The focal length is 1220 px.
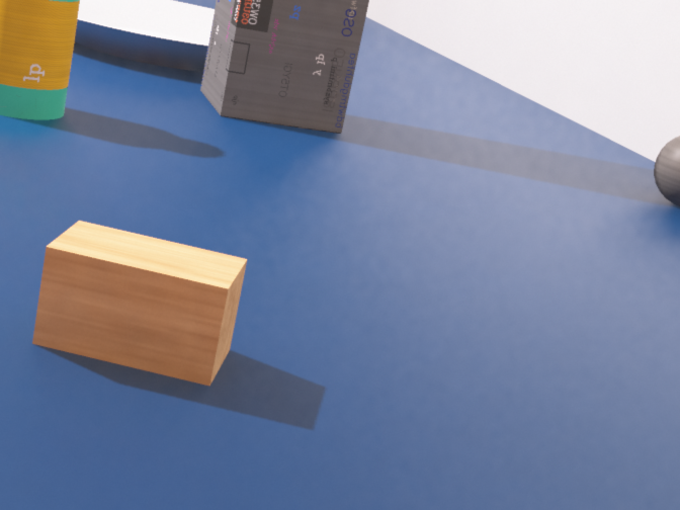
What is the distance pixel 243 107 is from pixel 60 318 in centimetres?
37.0

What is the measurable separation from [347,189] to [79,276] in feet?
0.88

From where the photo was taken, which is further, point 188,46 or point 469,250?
point 188,46

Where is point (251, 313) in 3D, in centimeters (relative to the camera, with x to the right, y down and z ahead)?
(-2.9, 1.9, 39.3)

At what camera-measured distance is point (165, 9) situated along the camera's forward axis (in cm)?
94.7

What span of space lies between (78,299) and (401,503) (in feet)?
0.34

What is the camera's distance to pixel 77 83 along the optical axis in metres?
0.69

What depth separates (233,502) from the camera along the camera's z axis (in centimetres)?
27.4

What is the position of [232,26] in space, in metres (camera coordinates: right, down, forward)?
(-0.060, -0.127, 0.681)

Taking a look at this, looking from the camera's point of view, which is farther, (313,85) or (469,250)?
(313,85)

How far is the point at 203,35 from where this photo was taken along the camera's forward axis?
3.045 feet

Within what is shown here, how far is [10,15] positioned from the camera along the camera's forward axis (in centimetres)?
56.8

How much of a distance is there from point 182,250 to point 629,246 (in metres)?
0.30

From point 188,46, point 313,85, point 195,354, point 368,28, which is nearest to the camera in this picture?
point 195,354

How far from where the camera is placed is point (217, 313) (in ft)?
1.07

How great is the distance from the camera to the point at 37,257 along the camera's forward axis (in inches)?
15.81

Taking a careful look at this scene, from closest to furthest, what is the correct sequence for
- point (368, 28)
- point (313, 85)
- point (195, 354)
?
point (195, 354) < point (313, 85) < point (368, 28)

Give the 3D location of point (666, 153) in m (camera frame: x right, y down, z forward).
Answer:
(0.184, -0.057, 0.695)

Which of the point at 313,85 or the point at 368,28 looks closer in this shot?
the point at 313,85

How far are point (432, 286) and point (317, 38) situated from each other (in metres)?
0.27

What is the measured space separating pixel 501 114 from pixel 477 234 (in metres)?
0.37

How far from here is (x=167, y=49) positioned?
2.550 feet

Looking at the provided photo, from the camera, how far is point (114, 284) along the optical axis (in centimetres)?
32.7
